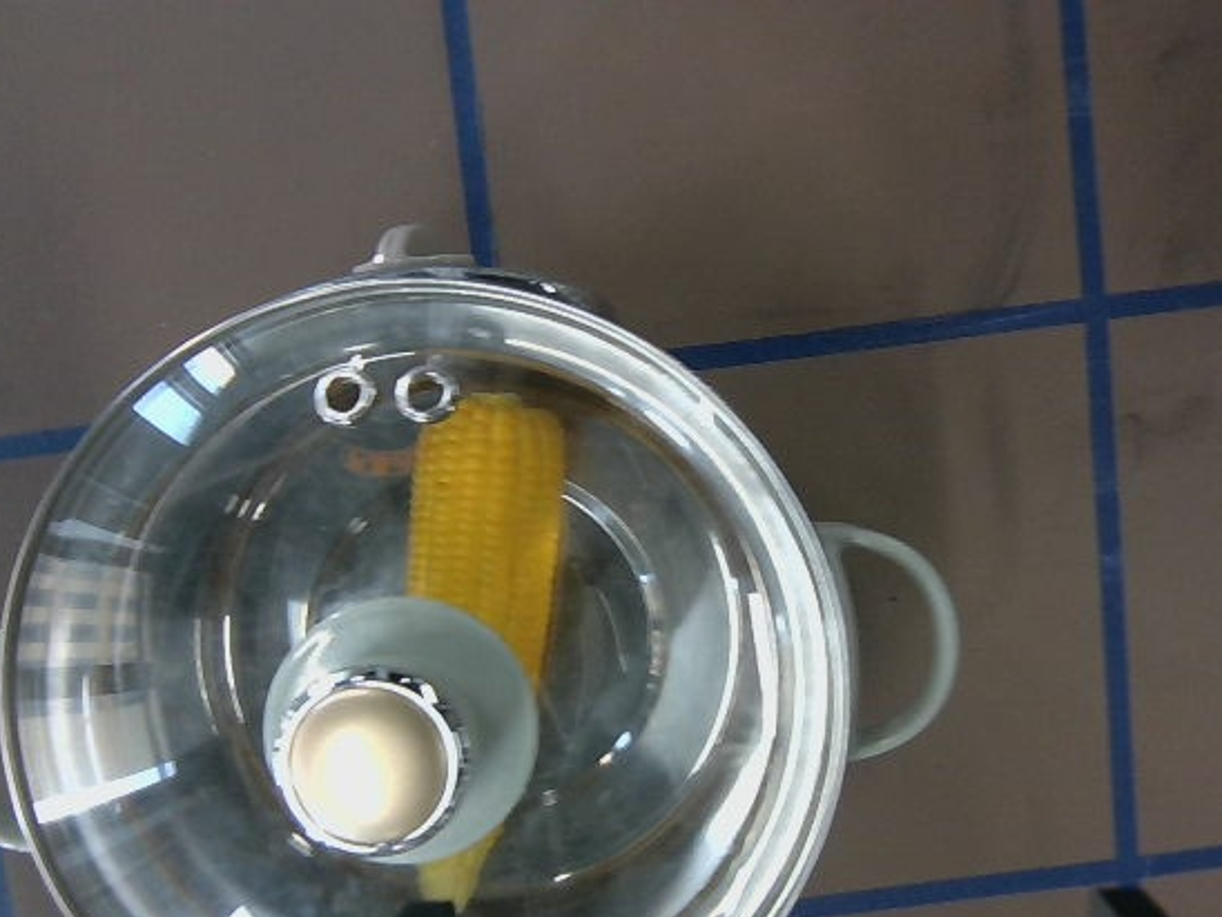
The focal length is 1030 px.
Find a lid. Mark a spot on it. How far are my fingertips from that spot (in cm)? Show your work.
Where the fingertips would meet: at (765, 916), depth ≈ 16.0 cm
Lid: at (204, 679), depth ≈ 32.9 cm
Ahead = object depth - fingertip depth = 32.9 - 16.0 = 16.9 cm
Right of the fingertips ≈ -16.8 cm
Down from the fingertips ≈ -1.2 cm
Total distance = √(ahead² + right² + down²) = √(16.9² + (-16.8)² + (-1.2)²) = 23.9 cm
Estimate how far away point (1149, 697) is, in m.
0.436
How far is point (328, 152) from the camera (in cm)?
40.7
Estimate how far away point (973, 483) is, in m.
0.425
